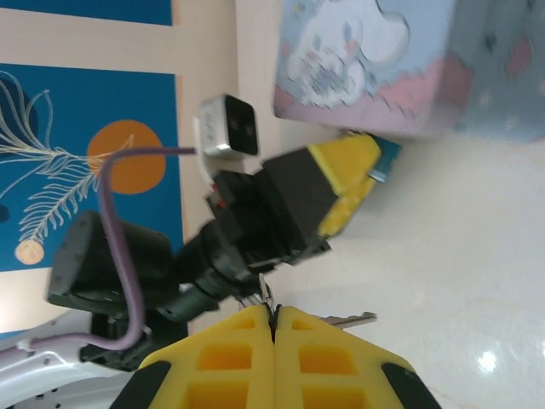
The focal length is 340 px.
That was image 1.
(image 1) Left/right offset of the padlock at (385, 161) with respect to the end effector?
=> Relative to the jaws, the side-to-side position of the padlock at (385, 161) is 6.6 cm right.
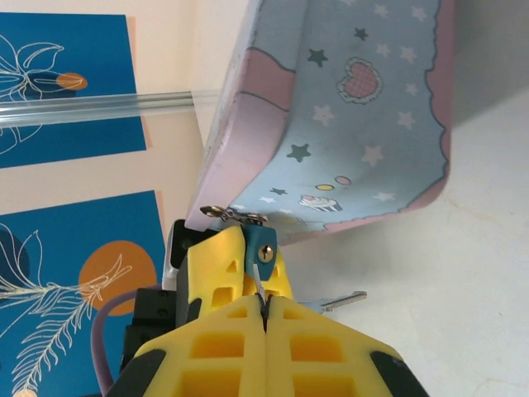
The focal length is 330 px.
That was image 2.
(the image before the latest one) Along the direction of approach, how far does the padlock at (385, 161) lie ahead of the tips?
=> The approach depth from the fingertips to the padlock at (385, 161) is about 12.1 cm.
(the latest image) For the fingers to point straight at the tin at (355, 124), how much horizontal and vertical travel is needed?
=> The horizontal and vertical correction to target the tin at (355, 124) is 2.8 cm right and 4.7 cm up.
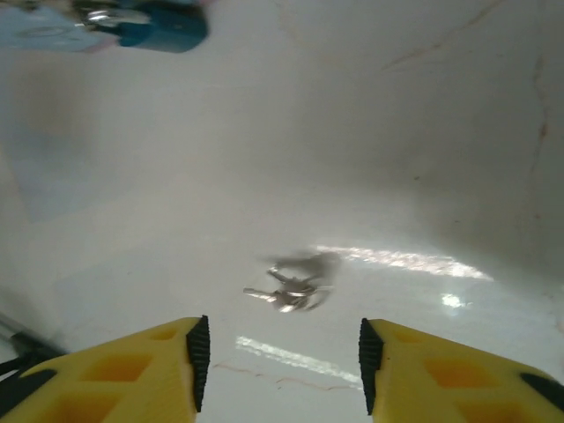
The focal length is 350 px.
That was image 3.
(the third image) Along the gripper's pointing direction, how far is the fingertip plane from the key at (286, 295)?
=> Moving straight along its axis, the tool tip reaches the level of the key at (286, 295) after 5.6 cm.
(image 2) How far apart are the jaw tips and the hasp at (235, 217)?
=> The hasp at (235, 217) sits 8.4 cm from the gripper's fingertips.
